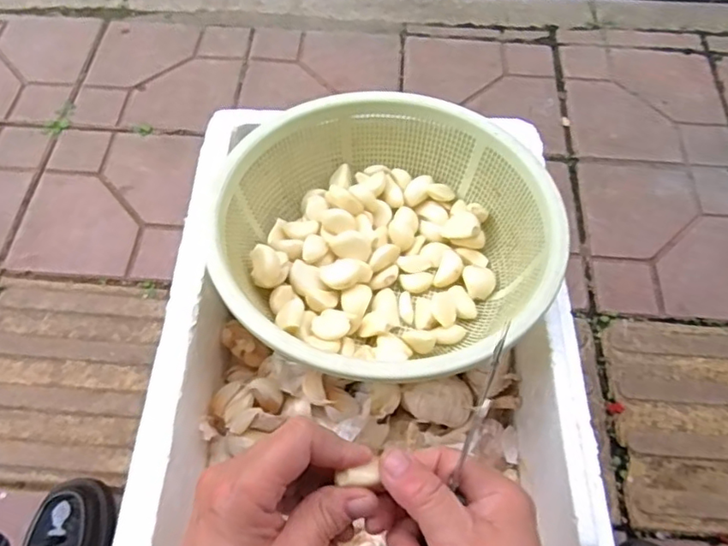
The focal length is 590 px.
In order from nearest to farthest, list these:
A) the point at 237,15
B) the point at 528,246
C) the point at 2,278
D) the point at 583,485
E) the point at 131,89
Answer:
the point at 583,485, the point at 528,246, the point at 2,278, the point at 131,89, the point at 237,15

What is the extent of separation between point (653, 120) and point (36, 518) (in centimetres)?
115.9

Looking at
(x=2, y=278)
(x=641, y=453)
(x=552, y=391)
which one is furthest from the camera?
(x=2, y=278)

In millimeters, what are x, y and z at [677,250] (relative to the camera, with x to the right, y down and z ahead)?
(505, -37, 950)

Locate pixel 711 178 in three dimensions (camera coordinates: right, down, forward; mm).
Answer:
(605, -165, 1027)

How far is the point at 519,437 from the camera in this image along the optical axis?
1.533 ft

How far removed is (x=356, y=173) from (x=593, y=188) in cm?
61.9

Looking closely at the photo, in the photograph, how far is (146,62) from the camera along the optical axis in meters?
1.13

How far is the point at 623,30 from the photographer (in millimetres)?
1204

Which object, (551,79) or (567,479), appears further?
(551,79)

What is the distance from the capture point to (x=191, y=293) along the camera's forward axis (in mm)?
421

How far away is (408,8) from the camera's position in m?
1.24

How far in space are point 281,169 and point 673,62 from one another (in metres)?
1.01

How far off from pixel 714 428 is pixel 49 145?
3.717ft

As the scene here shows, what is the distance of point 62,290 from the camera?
2.930 ft

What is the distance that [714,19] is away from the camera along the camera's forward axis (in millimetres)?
1251

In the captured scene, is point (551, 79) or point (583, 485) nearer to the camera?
point (583, 485)

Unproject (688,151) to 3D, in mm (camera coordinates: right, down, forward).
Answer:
(578, -216, 1052)

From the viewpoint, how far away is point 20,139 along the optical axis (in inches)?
40.50

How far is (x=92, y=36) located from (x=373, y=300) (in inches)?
39.51

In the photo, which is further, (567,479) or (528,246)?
(528,246)

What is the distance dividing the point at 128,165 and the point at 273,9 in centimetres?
47.9

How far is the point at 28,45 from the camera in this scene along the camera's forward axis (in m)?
1.14
